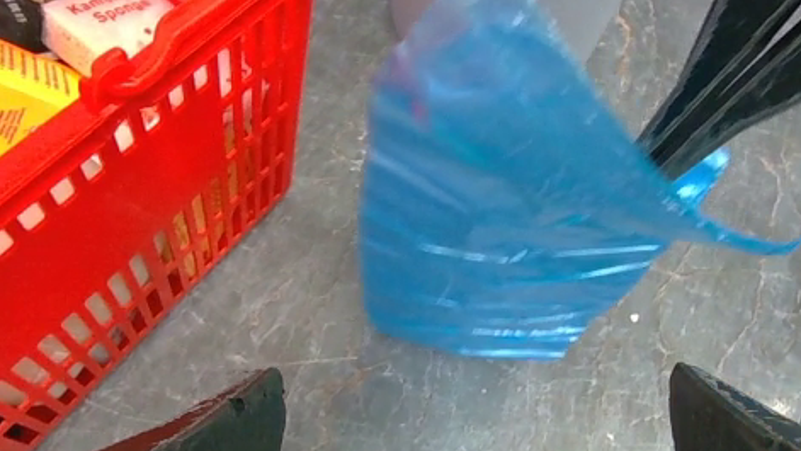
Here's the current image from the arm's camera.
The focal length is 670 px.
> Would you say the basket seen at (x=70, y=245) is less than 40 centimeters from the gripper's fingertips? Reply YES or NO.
YES
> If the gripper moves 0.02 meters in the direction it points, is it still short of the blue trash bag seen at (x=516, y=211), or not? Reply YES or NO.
YES
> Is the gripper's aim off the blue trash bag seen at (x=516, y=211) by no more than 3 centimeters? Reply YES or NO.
YES
